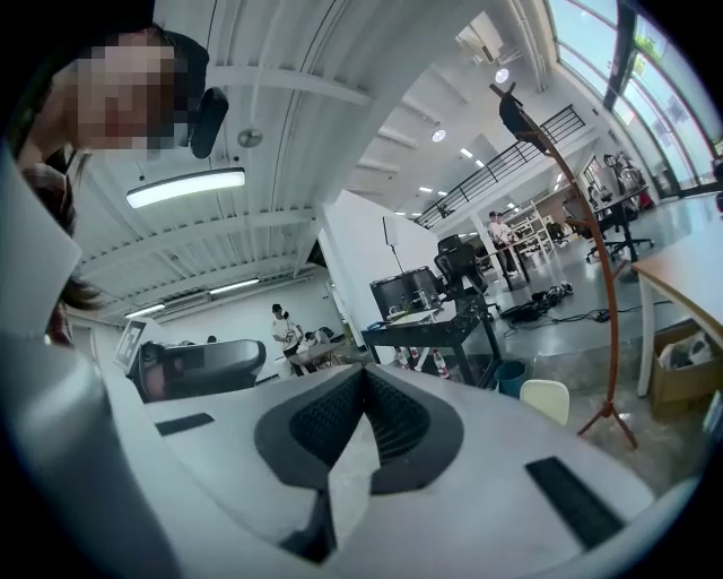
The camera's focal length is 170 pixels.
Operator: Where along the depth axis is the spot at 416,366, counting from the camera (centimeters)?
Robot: 138.8 cm.
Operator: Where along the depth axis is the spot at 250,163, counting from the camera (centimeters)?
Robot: 137.3 cm.
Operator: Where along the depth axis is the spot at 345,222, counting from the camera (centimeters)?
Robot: 246.7 cm.
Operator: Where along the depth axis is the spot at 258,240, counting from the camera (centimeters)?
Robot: 290.7 cm.
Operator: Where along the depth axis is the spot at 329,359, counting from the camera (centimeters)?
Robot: 373.5 cm.
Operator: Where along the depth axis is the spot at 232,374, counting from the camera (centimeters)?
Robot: 11.8 cm.
